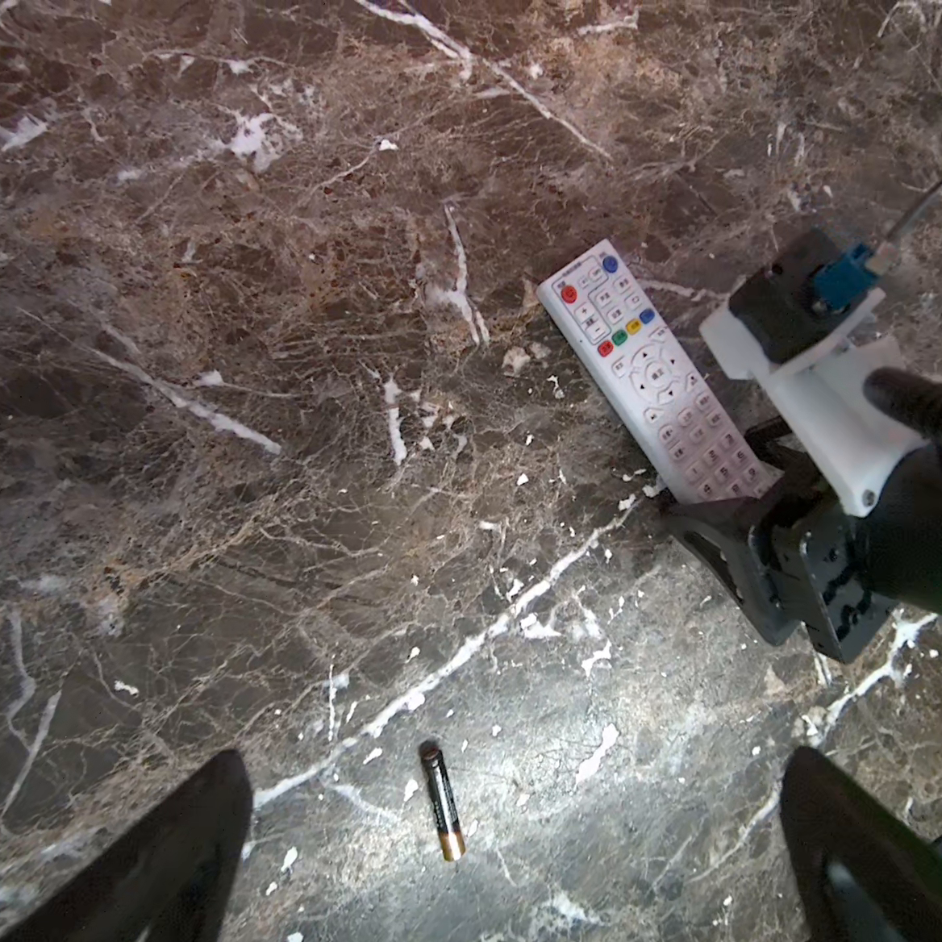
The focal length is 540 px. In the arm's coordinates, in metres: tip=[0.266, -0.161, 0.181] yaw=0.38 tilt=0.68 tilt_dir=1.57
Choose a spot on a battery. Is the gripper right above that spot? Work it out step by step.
Battery: pixel (443, 804)
Where the gripper would land: (399, 642)
Gap right in the picture: about 0.021 m
Gap up in the picture: about -0.066 m
Picture right, in the arm's axes = (cos(yaw), sin(yaw)) = (cos(0.38), sin(0.38)) = (0.929, 0.371)
Picture up, in the arm's axes = (-sin(yaw), cos(yaw)) = (-0.371, 0.929)
Move = gap right * picture right + gap up * picture up = 0.021 * (0.929, 0.371) + (-0.066) * (-0.371, 0.929) = (0.044, -0.054) m
Target = tip + move = (0.266, -0.161) + (0.044, -0.054) = (0.310, -0.215) m
Length of the move = sqrt(0.044^2 + (-0.054)^2) = 0.070 m
Lined up (within 0.02 m)? 0.070 >= 0.02, so no
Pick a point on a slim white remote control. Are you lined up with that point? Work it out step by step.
Slim white remote control: pixel (604, 314)
Where the gripper would land: (399, 642)
Gap right in the picture: about 0.099 m
Gap up in the picture: about 0.156 m
Picture right, in the arm's axes = (cos(yaw), sin(yaw)) = (cos(0.38), sin(0.38)) = (0.929, 0.371)
Picture up, in the arm's axes = (-sin(yaw), cos(yaw)) = (-0.371, 0.929)
Move = gap right * picture right + gap up * picture up = 0.099 * (0.929, 0.371) + 0.156 * (-0.371, 0.929) = (0.034, 0.182) m
Target = tip + move = (0.266, -0.161) + (0.034, 0.182) = (0.300, 0.021) m
Length of the move = sqrt(0.034^2 + 0.182^2) = 0.185 m
Lined up (within 0.02 m)? 0.185 >= 0.02, so no
